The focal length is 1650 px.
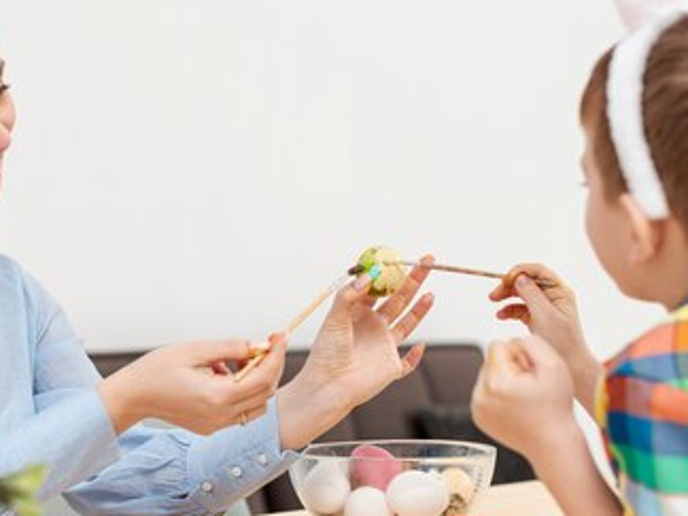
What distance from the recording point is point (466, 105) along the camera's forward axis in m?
3.71

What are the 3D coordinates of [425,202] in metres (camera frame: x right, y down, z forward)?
(0.18, -0.12, 3.63)

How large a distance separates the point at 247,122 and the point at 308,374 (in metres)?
1.42

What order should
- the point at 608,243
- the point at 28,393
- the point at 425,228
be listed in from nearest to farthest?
the point at 608,243 < the point at 28,393 < the point at 425,228

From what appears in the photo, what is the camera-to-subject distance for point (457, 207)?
3.69 m

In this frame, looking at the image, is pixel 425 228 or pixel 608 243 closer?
pixel 608 243

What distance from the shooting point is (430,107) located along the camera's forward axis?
363 cm

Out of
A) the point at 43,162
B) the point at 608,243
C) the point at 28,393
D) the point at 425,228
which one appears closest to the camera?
the point at 608,243

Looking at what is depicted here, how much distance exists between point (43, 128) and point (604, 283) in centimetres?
157

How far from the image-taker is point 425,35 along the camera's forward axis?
362cm

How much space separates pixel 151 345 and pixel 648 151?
198cm

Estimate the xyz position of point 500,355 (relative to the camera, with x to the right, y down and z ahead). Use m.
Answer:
(0.13, 0.08, 1.43)

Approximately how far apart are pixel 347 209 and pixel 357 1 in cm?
44

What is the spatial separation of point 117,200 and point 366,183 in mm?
621

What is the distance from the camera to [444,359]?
3.46 meters

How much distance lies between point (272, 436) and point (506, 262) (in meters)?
1.91

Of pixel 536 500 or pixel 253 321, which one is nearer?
pixel 536 500

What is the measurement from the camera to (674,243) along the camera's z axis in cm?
136

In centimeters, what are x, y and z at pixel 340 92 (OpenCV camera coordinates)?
(-1, -35, 347)

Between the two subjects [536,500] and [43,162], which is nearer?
[536,500]

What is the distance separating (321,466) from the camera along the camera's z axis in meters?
1.84

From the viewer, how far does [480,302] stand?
3.77 metres

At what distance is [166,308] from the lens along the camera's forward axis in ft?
10.6
